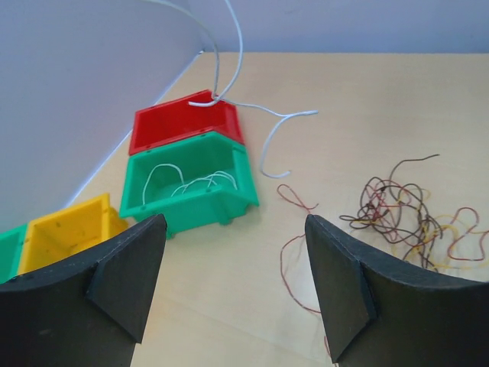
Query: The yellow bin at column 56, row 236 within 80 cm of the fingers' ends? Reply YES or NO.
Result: YES
